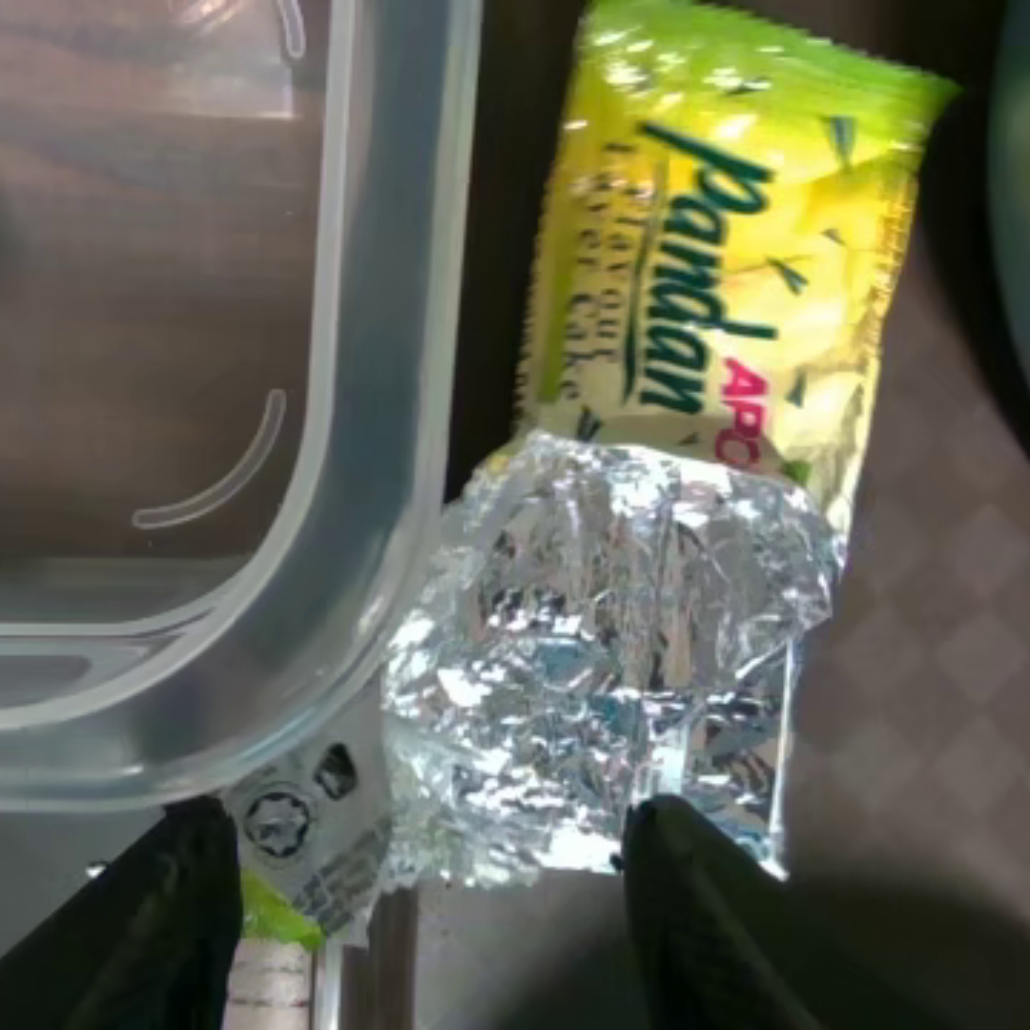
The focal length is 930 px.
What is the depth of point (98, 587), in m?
0.14
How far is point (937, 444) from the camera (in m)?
0.15
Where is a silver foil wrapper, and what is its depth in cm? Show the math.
Position in the image: (593, 662)
Opposite edges: (561, 868), (648, 450)
Size in the image = √((648 − 561)² + (868 − 450)²) = 427 px
Real size ≈ 6.4 cm
Depth = focal length × real size / size in the image = 930 × 6.4 / 427 = 13.9 cm
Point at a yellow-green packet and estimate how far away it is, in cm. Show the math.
Position in the image: (745, 130)
Opposite edges: (543, 211), (888, 295)
Size in the image = √((888 − 543)² + (295 − 211)²) = 355 px
Real size ≈ 5.4 cm
Depth = focal length × real size / size in the image = 930 × 5.4 / 355 = 14.1 cm
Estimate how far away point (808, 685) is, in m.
0.15
